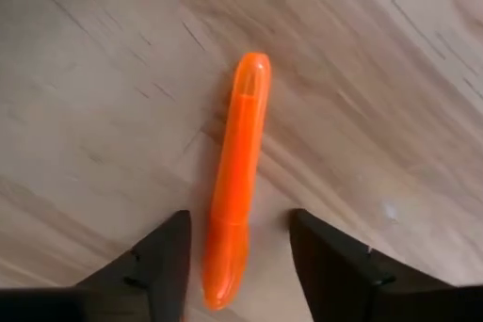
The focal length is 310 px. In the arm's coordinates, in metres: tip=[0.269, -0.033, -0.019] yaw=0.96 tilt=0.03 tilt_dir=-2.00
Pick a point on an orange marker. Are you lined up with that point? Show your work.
Orange marker: at (235, 179)
Where the gripper would land: (244, 221)
Offset right in the picture ≈ -0.004 m
Offset up in the picture ≈ 0.021 m
Picture right, in the arm's axes = (cos(yaw), sin(yaw)) = (cos(0.96), sin(0.96)) = (0.574, 0.819)
Picture up, in the arm's axes = (-sin(yaw), cos(yaw)) = (-0.819, 0.574)
Move = offset right * picture right + offset up * picture up = -0.004 * (0.574, 0.819) + 0.021 * (-0.819, 0.574) = (-0.019, 0.009) m
Target = tip + move = (0.269, -0.033) + (-0.019, 0.009) = (0.250, -0.024) m
Distance to move = sqrt((-0.019)^2 + 0.009^2) = 0.021 m
Lined up (within 0.02 m)? 0.021 >= 0.02, so no
